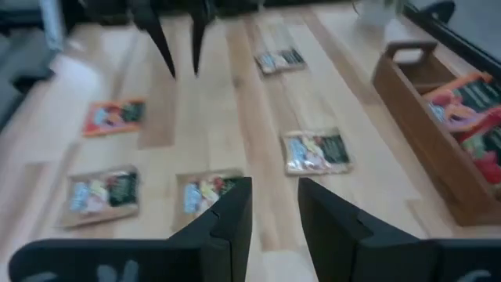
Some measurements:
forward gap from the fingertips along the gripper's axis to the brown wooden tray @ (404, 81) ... 232 mm.
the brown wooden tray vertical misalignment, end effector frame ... 16 mm up.
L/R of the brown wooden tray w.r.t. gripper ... Right.
